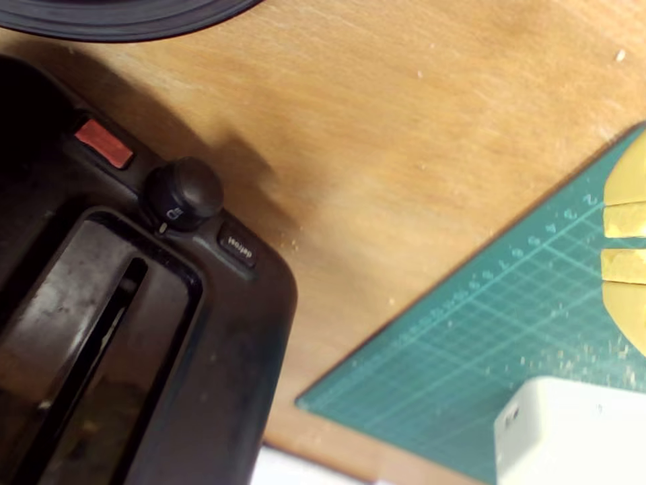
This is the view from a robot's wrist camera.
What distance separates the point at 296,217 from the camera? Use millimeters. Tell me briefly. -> In camera coordinates, the point at 296,217 has a depth of 349 mm.
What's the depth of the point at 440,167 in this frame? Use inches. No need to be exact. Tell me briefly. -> The point at 440,167 sits 12 in from the camera.
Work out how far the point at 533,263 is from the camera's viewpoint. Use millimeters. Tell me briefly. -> Seen from the camera, the point at 533,263 lies at a depth of 337 mm.
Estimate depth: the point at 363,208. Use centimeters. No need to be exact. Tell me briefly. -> Measured from the camera, the point at 363,208 is 33 cm away.
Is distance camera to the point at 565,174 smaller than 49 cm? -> Yes.
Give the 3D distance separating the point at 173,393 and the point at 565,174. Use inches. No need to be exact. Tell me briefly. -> Measured point to point, the point at 173,393 and the point at 565,174 are 9 in apart.
